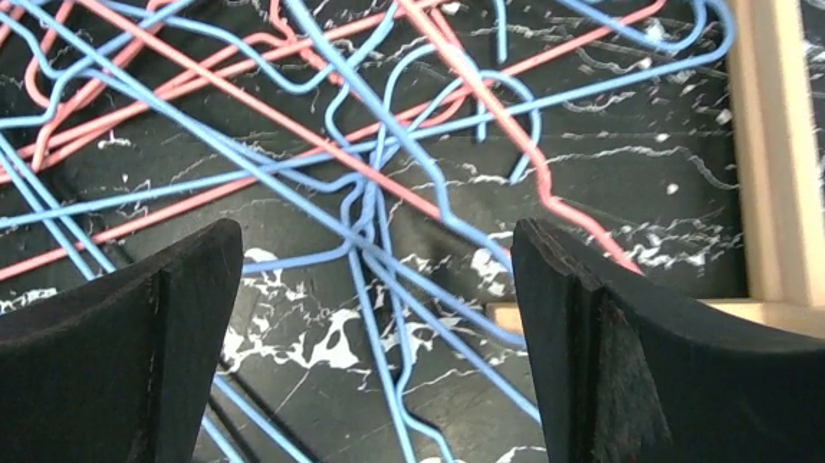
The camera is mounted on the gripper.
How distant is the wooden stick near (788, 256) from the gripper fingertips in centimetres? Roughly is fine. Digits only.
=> 21
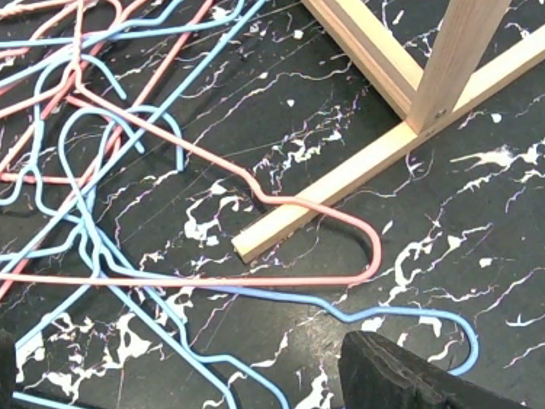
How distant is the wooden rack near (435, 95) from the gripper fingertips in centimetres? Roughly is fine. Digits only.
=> 22
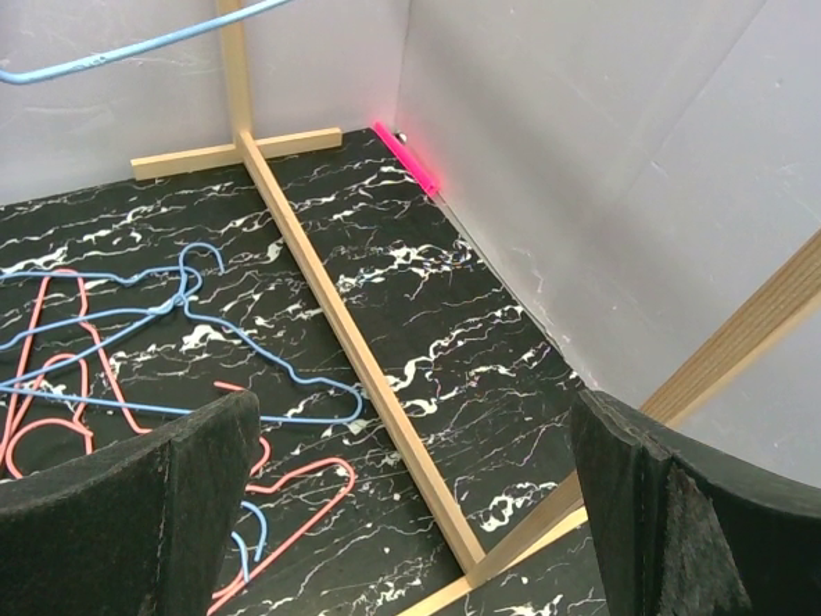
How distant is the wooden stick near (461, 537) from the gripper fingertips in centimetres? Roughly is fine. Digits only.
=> 34
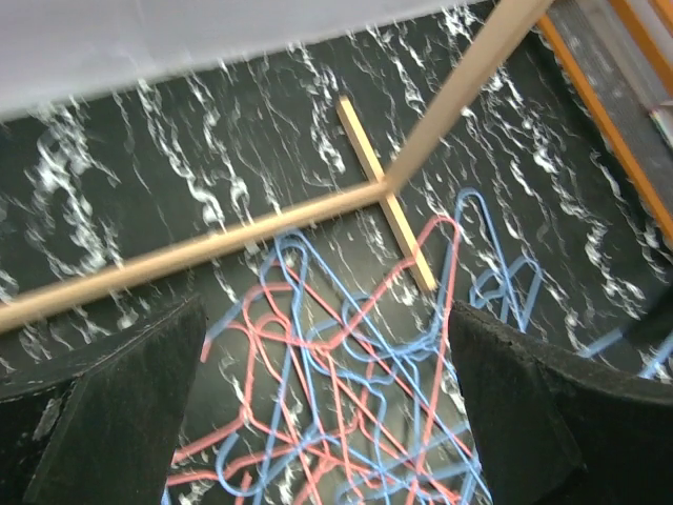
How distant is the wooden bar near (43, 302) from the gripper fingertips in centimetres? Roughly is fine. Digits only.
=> 38
